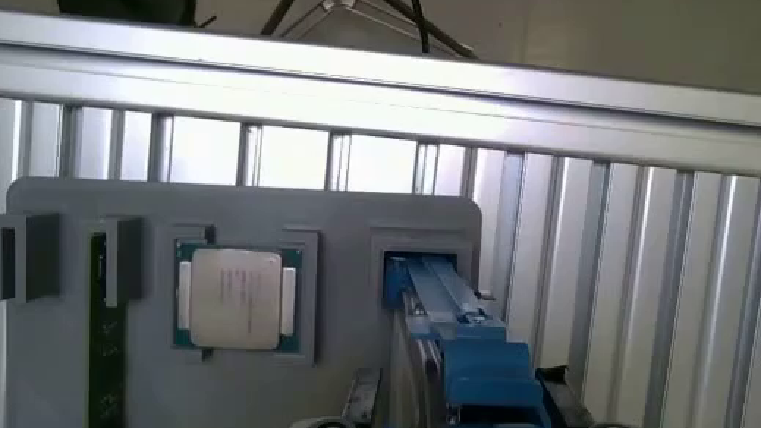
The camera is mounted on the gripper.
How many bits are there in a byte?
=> Eight bits
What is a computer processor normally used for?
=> It is normally used to carry out a computer's instructions and calculations.
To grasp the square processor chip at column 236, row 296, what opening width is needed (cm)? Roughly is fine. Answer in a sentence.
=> The real width of the square processor chip at column 236, row 296 is roughly 5cm.
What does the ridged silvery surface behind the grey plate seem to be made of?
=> It seems to be made of metal, probably aluminium.
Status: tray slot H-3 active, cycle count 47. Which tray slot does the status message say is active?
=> The active tray slot is H-3.
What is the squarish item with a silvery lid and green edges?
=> It is a computer processor chip.
